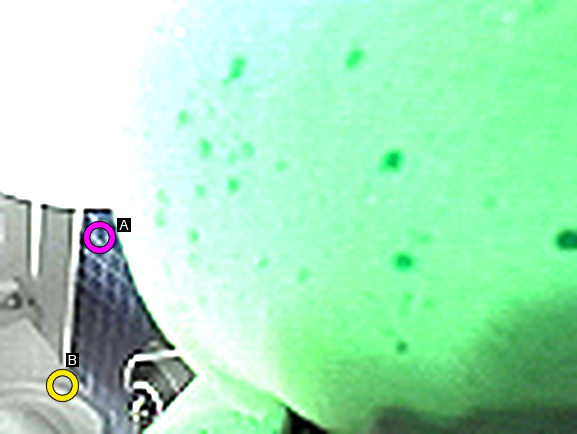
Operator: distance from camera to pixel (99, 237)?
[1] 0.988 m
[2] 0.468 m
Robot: [1]
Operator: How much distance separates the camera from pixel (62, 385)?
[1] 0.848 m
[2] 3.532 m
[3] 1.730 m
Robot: [1]
